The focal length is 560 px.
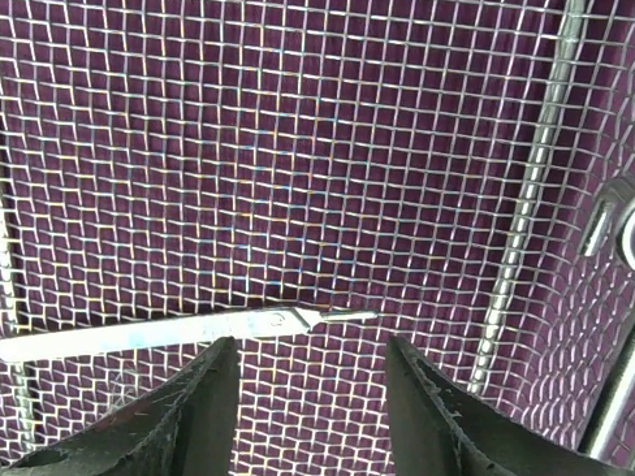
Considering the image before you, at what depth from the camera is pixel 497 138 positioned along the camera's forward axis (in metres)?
0.147

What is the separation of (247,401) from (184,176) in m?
0.078

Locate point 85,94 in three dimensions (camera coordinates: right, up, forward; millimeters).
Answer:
(-63, 39, 156)

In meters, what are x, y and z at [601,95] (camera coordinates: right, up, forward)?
(0.071, 0.035, 0.139)

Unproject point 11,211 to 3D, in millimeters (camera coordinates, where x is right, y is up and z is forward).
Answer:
(-92, 8, 171)

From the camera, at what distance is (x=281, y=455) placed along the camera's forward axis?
192 mm

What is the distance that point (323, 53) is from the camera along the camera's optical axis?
0.471 feet

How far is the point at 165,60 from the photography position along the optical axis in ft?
0.488

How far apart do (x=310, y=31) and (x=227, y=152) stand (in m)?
0.039

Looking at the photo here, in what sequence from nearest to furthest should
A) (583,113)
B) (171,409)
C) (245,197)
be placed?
(171,409) < (583,113) < (245,197)

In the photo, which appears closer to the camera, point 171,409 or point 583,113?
point 171,409

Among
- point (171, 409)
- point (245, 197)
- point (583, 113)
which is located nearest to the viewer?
point (171, 409)

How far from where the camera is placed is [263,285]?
0.169 meters

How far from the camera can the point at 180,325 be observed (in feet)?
0.581

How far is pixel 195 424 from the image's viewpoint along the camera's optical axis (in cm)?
9.1

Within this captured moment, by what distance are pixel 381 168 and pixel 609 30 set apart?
0.063 metres

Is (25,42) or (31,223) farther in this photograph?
(31,223)

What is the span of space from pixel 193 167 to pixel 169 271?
1.34 inches

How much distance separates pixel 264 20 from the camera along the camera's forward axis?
0.143 metres

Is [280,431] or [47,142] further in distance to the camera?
[280,431]

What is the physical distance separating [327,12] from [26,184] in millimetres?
99

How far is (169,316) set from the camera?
0.179m

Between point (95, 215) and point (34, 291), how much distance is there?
0.038m
